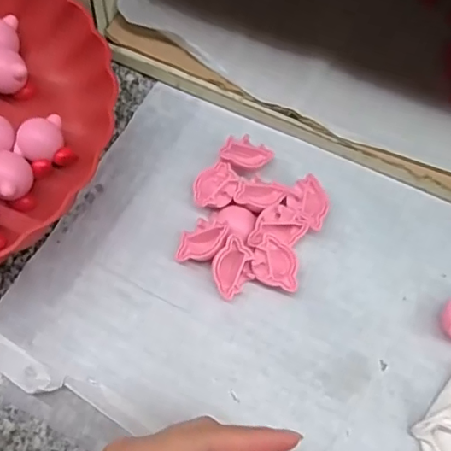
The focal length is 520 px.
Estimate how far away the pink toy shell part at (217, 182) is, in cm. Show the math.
Opposite edges: (193, 184), (239, 184)
Real span ≈ 3.1 cm
Span in the image = 239 - 193 = 46 px
Distance = focal length × real span / span in the image = 520 × 3.1 / 46 = 35.0 cm
